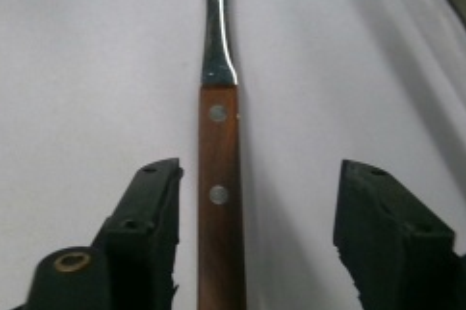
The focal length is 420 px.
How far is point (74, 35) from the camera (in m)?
0.153
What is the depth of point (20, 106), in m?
0.150
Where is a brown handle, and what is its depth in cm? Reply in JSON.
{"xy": [222, 272], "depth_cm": 12.7}
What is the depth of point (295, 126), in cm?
14.3
